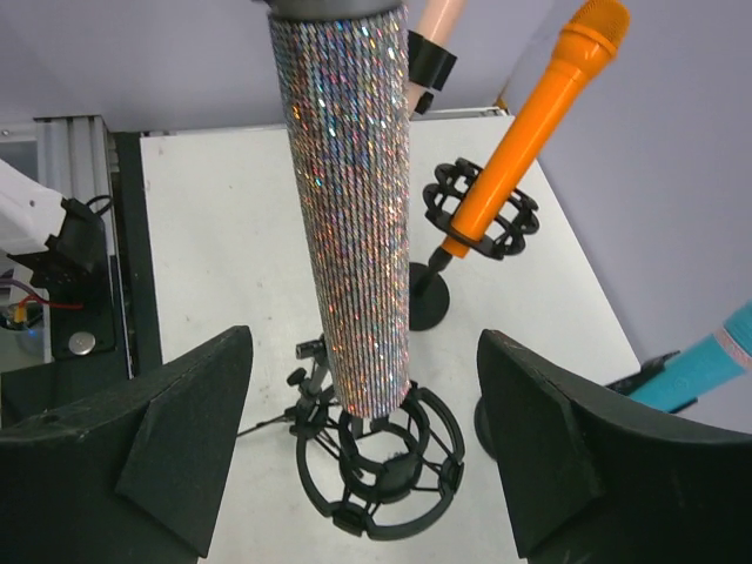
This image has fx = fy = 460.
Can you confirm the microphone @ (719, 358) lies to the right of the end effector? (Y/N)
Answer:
Y
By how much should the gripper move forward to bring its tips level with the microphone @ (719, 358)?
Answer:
91 millimeters
